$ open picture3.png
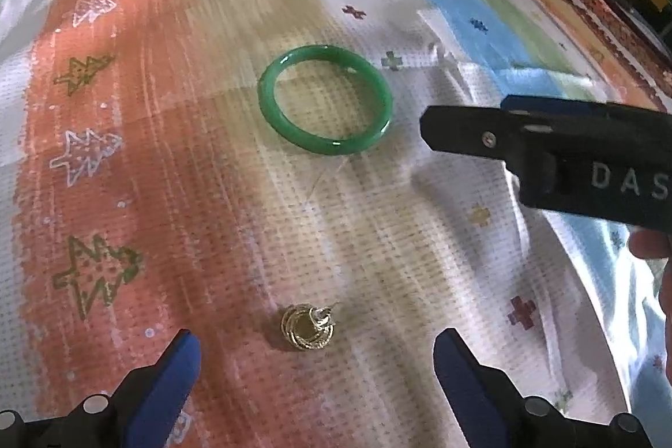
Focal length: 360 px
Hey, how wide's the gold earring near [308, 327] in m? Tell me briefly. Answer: Best guess: 0.022 meters.
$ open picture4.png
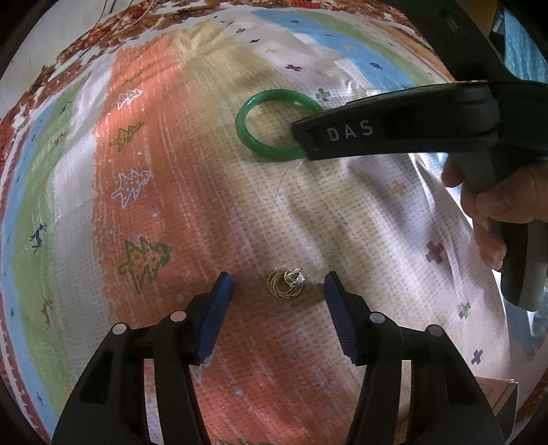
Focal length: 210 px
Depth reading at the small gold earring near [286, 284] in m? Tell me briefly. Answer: The camera is 0.118 meters from the small gold earring near [286, 284].
